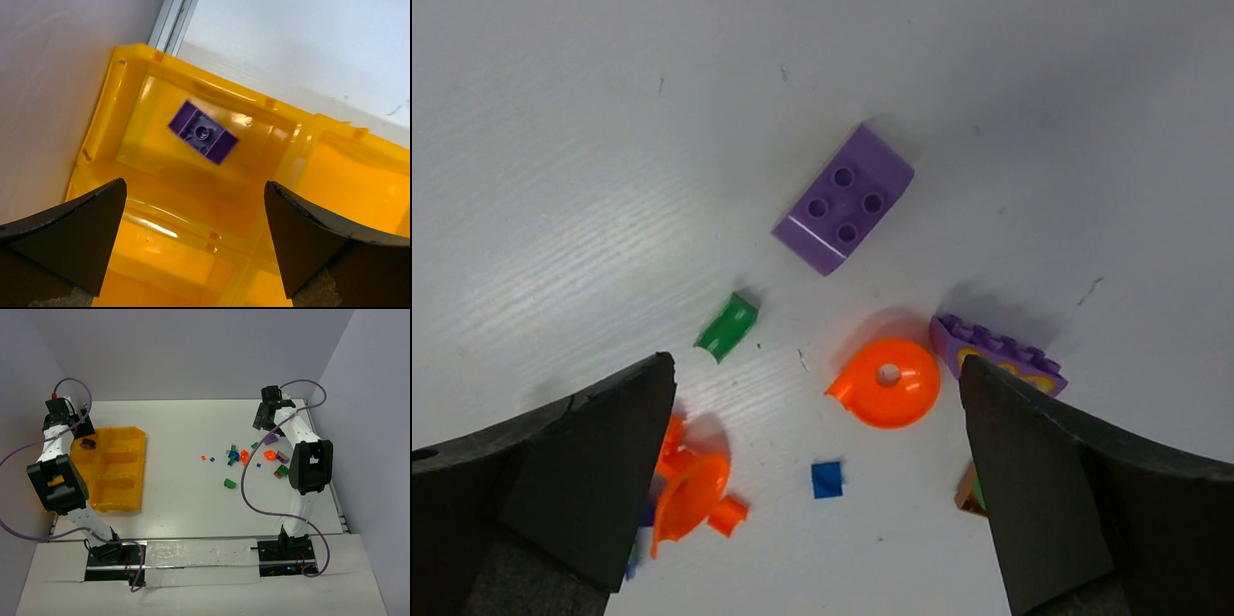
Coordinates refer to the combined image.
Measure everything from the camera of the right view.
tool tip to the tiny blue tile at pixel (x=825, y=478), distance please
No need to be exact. ~14 centimetres.
